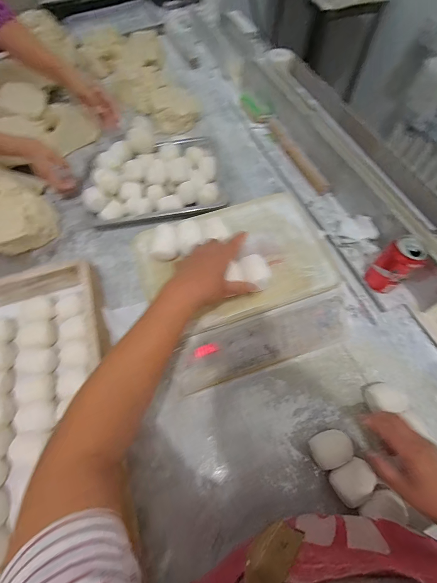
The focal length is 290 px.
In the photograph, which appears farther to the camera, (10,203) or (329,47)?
(329,47)

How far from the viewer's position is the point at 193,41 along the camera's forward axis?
1092mm

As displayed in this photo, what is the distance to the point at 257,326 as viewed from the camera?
0.490 m

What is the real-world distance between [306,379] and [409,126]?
4.499 feet

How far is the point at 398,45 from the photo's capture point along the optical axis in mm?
1192

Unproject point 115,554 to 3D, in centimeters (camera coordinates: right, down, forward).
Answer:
(-7.2, 18.4, 20.0)

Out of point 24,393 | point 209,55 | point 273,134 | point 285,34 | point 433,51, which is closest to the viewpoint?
point 24,393

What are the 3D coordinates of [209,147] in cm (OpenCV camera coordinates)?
(-2.4, -38.6, 76.5)

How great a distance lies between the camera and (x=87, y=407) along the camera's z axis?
0.281 meters

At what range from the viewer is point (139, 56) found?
0.996 meters

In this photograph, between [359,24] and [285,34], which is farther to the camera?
[285,34]

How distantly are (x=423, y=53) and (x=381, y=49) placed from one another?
0.635ft

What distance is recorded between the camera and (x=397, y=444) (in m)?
0.379

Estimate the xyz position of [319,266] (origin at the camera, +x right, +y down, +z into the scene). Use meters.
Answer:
(0.179, -0.045, 0.507)

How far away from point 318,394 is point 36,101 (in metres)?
1.073

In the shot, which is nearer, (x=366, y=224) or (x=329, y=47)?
(x=366, y=224)

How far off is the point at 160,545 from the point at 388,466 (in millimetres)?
340

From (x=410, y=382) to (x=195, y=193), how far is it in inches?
23.44

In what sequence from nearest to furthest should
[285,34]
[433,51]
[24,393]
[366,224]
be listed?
[24,393] → [366,224] → [433,51] → [285,34]

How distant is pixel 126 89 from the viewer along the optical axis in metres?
0.875

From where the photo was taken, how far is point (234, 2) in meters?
1.698

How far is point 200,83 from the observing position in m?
1.003

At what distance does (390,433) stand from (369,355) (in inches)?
6.79
